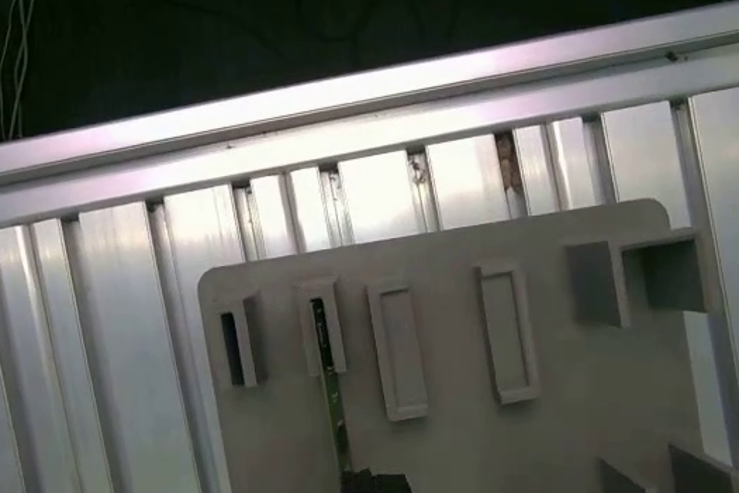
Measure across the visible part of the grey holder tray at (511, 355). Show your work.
True size ≈ 20.6 cm
Edge pixels: (227, 455), (692, 381)
Size in pixels = √((692 - 227)² + (455 - 381)²) = 471 px
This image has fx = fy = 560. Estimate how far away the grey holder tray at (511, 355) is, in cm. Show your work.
Distance = focal length · true size / size in pixels = 560 · 20.6 / 471 = 24.5 cm
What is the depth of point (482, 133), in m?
0.249
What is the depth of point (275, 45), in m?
1.063
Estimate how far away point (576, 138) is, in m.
0.248
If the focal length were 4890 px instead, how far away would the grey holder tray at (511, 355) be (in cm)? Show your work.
Distance = focal length · true size / size in pixels = 4890 · 20.6 / 471 = 213.9 cm
